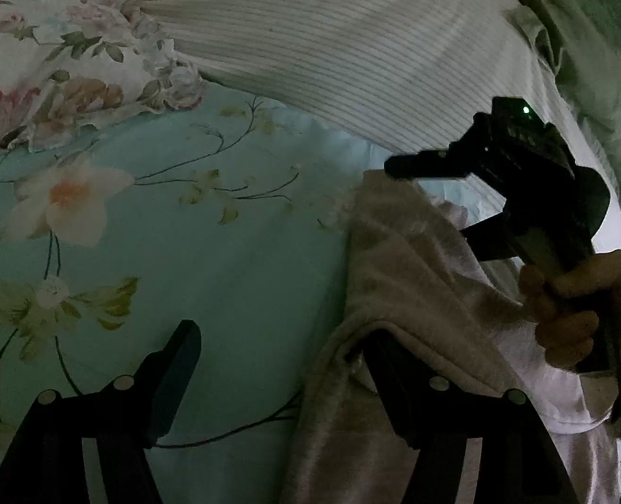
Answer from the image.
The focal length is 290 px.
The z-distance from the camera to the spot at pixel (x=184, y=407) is 10.0 cm.
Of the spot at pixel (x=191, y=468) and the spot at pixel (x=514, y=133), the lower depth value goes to the spot at pixel (x=191, y=468).
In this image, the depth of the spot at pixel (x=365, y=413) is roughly 11.2 cm.
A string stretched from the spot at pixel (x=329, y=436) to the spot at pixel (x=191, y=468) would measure 5.7 cm.
